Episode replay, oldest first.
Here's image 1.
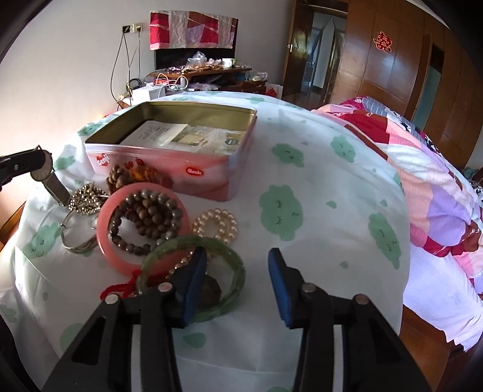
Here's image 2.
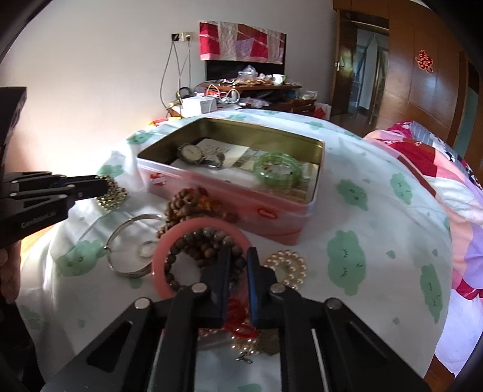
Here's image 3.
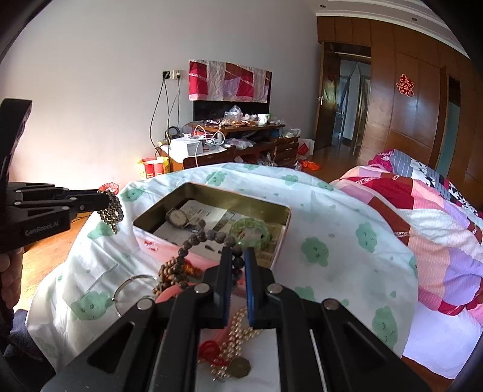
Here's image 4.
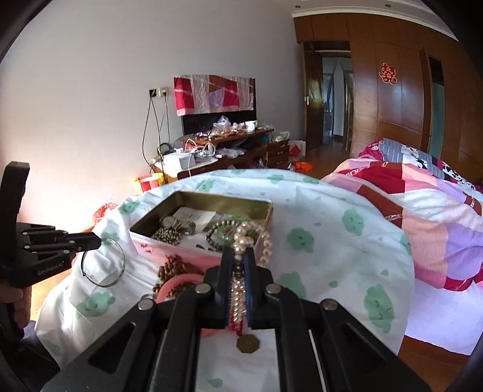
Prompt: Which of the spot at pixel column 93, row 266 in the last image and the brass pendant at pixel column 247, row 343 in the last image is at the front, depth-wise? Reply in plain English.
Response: The brass pendant at pixel column 247, row 343 in the last image is closest.

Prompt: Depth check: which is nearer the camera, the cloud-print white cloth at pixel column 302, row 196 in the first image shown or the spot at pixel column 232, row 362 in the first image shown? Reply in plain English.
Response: It looks like the spot at pixel column 232, row 362 in the first image shown is nearer.

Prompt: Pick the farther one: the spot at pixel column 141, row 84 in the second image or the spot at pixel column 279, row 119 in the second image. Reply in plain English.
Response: The spot at pixel column 141, row 84 in the second image, by depth.

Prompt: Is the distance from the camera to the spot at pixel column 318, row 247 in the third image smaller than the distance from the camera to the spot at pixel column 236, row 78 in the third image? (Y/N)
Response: Y

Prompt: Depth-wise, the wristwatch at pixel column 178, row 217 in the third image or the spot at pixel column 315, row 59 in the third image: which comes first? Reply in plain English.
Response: The wristwatch at pixel column 178, row 217 in the third image, I think.

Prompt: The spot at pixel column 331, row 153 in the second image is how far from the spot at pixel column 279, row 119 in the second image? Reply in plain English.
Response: Straight line: 15.5 cm.

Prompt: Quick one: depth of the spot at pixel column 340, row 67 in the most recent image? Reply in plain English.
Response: Roughly 265.9 cm.

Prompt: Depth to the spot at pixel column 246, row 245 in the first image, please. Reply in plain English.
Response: Looks like 14.4 cm.

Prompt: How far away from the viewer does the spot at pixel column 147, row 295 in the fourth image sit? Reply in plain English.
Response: 20.3 cm, roughly.

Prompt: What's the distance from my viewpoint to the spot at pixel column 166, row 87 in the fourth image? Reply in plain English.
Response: The camera is 130.1 cm from the spot at pixel column 166, row 87 in the fourth image.

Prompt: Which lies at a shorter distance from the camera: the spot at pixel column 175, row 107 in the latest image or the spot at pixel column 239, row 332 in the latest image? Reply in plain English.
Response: The spot at pixel column 239, row 332 in the latest image, it seems.

